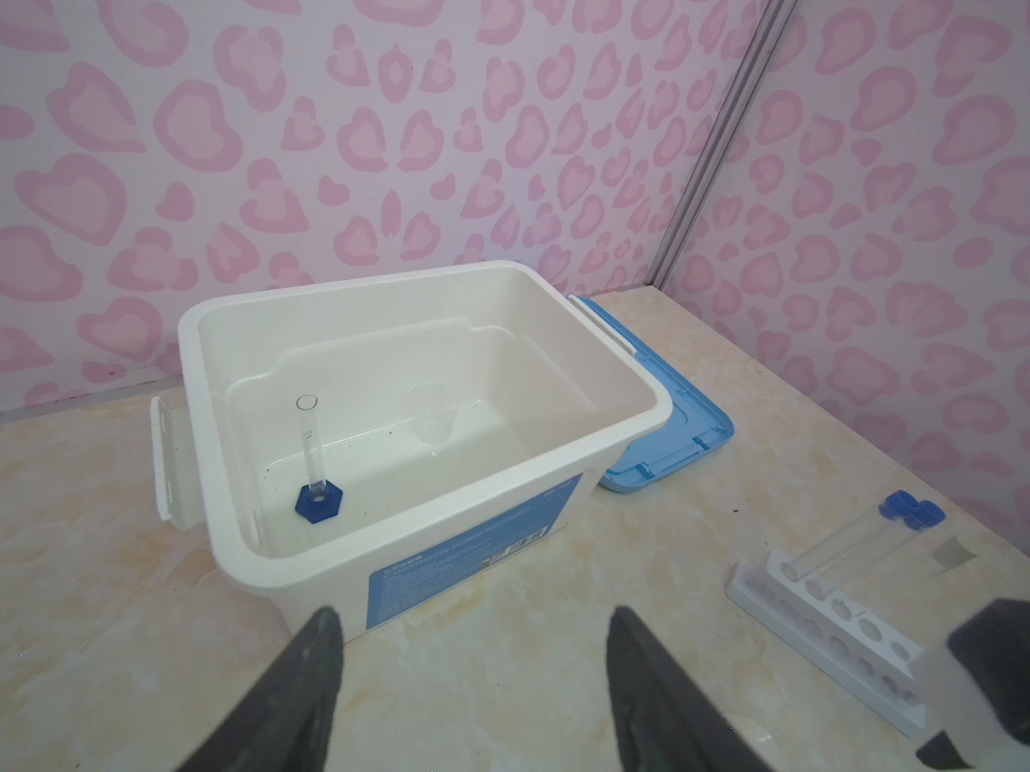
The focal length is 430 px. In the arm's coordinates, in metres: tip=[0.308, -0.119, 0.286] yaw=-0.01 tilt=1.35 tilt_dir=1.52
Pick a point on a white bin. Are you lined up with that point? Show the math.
White bin: pixel (471, 328)
Spot straight below the gripper: below the picture
Offset right in the picture ≈ 0.033 m
Offset up in the picture ≈ 0.368 m
Picture right, in the arm's axes = (cos(yaw), sin(yaw)) = (cos(-0.01), sin(-0.01)) = (1.000, -0.010)
Picture up, in the arm's axes = (-sin(yaw), cos(yaw)) = (0.010, 1.000)
Move = offset right · picture right + offset up · picture up = 0.033 · (1.000, -0.010) + 0.368 · (0.010, 1.000) = (0.037, 0.368) m
Target = tip + move = (0.308, -0.119) + (0.037, 0.368) = (0.345, 0.249) m
Length of the move = √(0.037² + 0.368²) = 0.370 m
Lined up (within 0.02 m)? 0.370 ≥ 0.02, so no
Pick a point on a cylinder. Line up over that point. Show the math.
Cylinder: pixel (307, 403)
Spot straight below the gripper: below the picture
Offset right in the picture ≈ -0.120 m
Offset up in the picture ≈ 0.272 m
Picture right, in the arm's axes = (cos(yaw), sin(yaw)) = (cos(-0.01), sin(-0.01)) = (1.000, -0.010)
Picture up, in the arm's axes = (-sin(yaw), cos(yaw)) = (0.010, 1.000)
Move = offset right · picture right + offset up · picture up = -0.120 · (1.000, -0.010) + 0.272 · (0.010, 1.000) = (-0.117, 0.273) m
Target = tip + move = (0.308, -0.119) + (-0.117, 0.273) = (0.191, 0.154) m
Length of the move = √((-0.117)² + 0.273²) = 0.297 m
Already lined up (within 0.02 m)? 0.297 ≥ 0.02, so no
